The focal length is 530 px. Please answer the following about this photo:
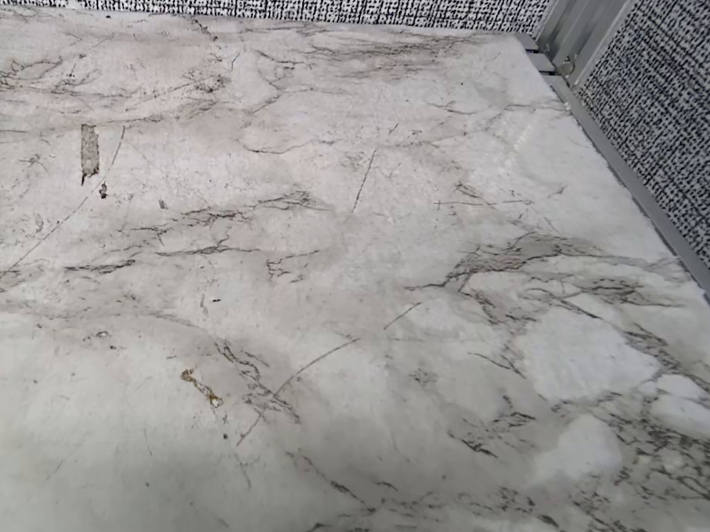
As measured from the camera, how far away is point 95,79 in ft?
0.959

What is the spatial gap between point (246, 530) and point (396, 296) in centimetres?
11.5

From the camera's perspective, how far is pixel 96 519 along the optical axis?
0.483ft

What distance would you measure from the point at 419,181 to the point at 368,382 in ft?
0.409

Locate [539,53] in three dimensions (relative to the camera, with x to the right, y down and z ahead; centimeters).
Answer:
(13.5, -15.6, 48.3)

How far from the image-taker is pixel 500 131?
35.0cm

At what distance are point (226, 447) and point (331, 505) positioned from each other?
0.039 meters

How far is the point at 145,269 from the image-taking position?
21.2cm

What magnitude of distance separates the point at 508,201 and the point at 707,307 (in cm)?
9.1

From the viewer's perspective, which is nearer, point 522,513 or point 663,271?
point 522,513

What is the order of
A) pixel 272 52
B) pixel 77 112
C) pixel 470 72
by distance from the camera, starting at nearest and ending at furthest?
1. pixel 77 112
2. pixel 272 52
3. pixel 470 72

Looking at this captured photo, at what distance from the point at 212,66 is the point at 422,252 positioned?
0.579 feet

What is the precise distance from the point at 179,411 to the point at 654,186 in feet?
1.176

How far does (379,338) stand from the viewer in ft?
0.740

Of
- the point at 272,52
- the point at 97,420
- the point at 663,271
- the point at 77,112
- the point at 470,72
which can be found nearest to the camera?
the point at 97,420

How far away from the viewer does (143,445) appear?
0.166 metres

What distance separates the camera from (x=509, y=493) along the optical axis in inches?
7.81

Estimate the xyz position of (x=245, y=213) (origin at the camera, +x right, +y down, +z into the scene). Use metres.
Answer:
(-0.054, -0.024, 0.252)

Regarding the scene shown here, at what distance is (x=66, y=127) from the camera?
0.256 metres

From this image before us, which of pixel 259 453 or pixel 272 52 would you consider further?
pixel 272 52

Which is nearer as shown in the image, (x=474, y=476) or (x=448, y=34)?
(x=474, y=476)

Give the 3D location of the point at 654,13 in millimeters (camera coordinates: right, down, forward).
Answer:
(186, -155, 428)

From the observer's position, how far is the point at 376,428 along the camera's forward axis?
0.199 meters
